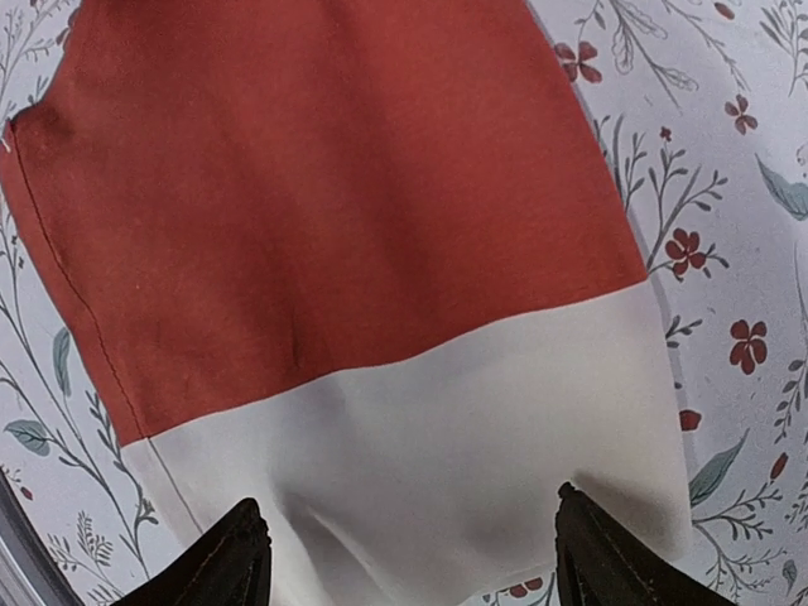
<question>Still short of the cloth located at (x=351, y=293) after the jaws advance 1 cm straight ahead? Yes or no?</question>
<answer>Yes.</answer>
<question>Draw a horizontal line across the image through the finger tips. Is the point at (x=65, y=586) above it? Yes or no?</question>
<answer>No.</answer>
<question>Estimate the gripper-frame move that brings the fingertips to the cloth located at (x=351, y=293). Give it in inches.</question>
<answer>The gripper should go 0.6 in left, 1.8 in up and 1.2 in forward.</answer>
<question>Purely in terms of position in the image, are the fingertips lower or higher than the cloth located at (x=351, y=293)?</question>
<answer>In the image, the fingertips appear lower than the cloth located at (x=351, y=293).</answer>
